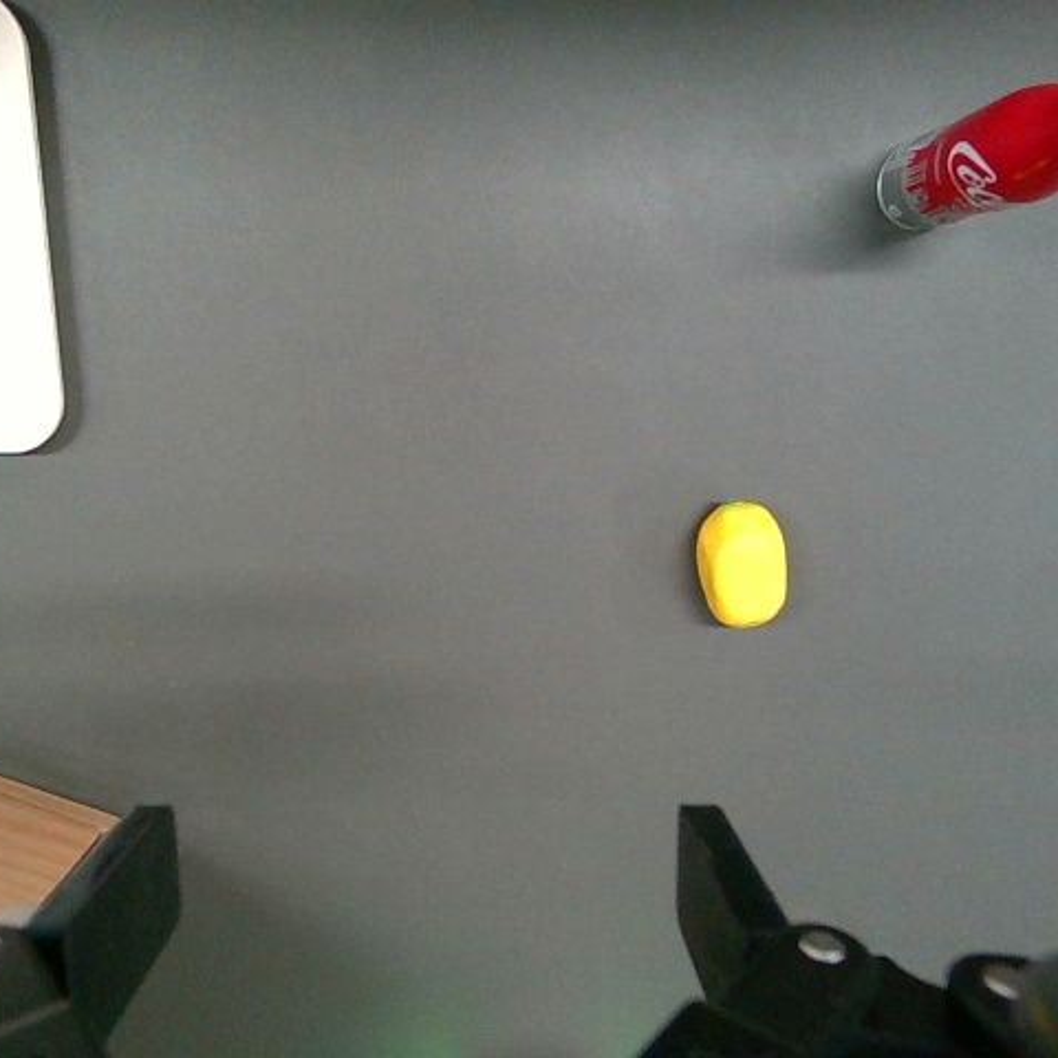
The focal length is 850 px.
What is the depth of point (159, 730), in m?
0.577
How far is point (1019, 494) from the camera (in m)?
0.542
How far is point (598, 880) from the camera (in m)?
0.602
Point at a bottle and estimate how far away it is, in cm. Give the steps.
Location: (1026, 144)
Edges: (1005, 97), (1051, 194)
Apparent span = √((1051 - 1005)² + (194 - 97)²) = 107 px
Real span ≈ 5.0 cm
Distance = focal length × real span / apparent span = 850 × 5.0 / 107 = 39.7 cm
